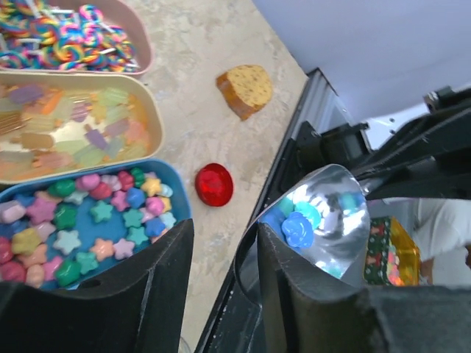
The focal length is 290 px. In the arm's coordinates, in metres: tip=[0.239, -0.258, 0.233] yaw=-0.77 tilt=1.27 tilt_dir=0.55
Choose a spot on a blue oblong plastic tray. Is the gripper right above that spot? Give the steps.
Blue oblong plastic tray: at (112, 229)
Spot straight below the gripper: (106, 252)
Gap right in the picture ≈ 0.004 m
Gap up in the picture ≈ 0.025 m
Picture right, in the arm's axes = (cos(yaw), sin(yaw)) = (cos(-0.77), sin(-0.77)) = (0.718, -0.696)
Picture up, in the arm's axes = (-sin(yaw), cos(yaw)) = (0.696, 0.718)
Move = gap right * picture right + gap up * picture up = 0.004 * (0.718, -0.696) + 0.025 * (0.696, 0.718) = (0.020, 0.015) m
Goal = tip + move = (0.239, -0.258) + (0.020, 0.015) = (0.259, -0.243) m
Distance to move = sqrt(0.020^2 + 0.015^2) = 0.025 m
Lined up (within 0.02 m)? 0.025 >= 0.02, so no
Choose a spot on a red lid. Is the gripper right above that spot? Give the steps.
Red lid: at (213, 180)
Spot straight below the gripper: (106, 252)
Gap right in the picture ≈ 0.144 m
Gap up in the picture ≈ 0.116 m
Picture right, in the arm's axes = (cos(yaw), sin(yaw)) = (cos(-0.77), sin(-0.77)) = (0.718, -0.696)
Picture up, in the arm's axes = (-sin(yaw), cos(yaw)) = (0.696, 0.718)
Move = gap right * picture right + gap up * picture up = 0.144 * (0.718, -0.696) + 0.116 * (0.696, 0.718) = (0.184, -0.017) m
Goal = tip + move = (0.239, -0.258) + (0.184, -0.017) = (0.423, -0.275) m
Distance to move = sqrt(0.184^2 + (-0.017)^2) = 0.185 m
Lined up (within 0.02 m)? 0.185 >= 0.02, so no
